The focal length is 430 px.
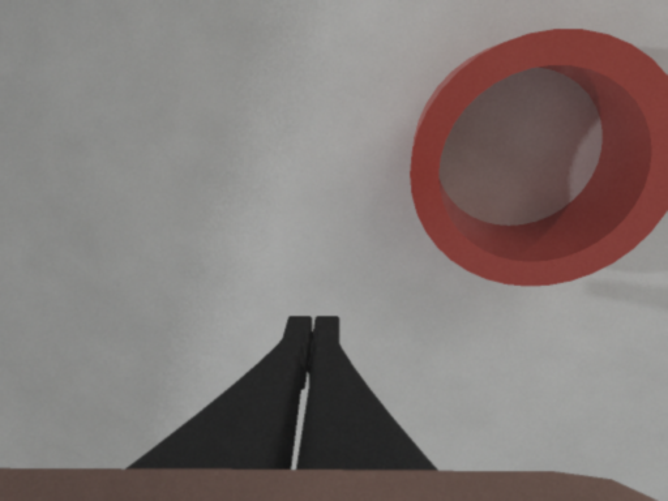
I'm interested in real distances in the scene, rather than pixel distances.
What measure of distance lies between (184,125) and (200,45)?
4.3 centimetres

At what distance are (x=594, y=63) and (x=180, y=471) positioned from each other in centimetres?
17.4

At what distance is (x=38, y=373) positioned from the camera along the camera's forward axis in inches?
13.18

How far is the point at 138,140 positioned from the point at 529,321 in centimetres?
24.3

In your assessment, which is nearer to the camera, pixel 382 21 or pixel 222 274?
pixel 382 21

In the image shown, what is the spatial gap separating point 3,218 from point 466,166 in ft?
0.960

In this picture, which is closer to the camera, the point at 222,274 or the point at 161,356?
the point at 222,274

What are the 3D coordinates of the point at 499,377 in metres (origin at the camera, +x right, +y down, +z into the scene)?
(0.099, 0.076, 0.260)

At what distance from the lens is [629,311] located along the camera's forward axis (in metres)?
0.231

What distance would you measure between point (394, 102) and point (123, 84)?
0.483ft

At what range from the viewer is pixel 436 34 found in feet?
0.655

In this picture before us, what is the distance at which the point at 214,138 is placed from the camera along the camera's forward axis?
23.8cm

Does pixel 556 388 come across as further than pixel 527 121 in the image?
Yes

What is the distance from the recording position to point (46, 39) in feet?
0.771

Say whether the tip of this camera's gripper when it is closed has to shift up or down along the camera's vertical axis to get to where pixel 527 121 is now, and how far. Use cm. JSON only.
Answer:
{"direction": "up", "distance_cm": 8.8}

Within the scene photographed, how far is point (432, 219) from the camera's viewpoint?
0.183 metres

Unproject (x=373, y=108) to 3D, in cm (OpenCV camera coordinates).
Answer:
(2.0, -7.1, 21.7)

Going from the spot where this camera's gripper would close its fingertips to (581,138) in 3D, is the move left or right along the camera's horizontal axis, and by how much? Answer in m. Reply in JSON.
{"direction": "right", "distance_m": 0.124}

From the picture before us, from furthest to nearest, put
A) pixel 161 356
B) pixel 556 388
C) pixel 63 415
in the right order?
pixel 63 415
pixel 161 356
pixel 556 388

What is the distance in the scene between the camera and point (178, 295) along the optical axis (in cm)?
28.2

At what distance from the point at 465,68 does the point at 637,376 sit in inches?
7.95

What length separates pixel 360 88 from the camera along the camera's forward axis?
8.44 inches

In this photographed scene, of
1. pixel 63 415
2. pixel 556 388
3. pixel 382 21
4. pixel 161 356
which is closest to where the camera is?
pixel 382 21

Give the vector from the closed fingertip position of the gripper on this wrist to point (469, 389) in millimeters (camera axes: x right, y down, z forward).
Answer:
(90, 58, 111)

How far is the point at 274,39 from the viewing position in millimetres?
213

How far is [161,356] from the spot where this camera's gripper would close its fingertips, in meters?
0.193

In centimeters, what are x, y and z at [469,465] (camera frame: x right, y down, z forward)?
(9.0, 14.3, 28.9)
